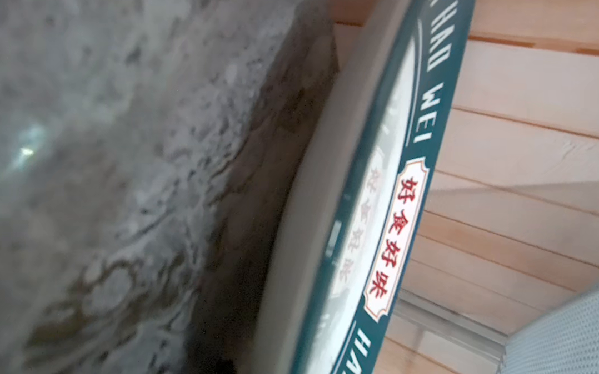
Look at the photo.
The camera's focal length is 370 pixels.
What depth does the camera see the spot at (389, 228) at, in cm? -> approx. 20.7 centimetres
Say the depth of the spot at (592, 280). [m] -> approx. 0.327 metres
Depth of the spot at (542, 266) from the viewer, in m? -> approx. 0.341 metres
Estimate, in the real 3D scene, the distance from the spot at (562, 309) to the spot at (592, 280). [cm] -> approx. 3.0 centimetres
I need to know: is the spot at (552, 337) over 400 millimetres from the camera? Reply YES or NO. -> NO
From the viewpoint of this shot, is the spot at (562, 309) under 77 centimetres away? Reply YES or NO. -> YES
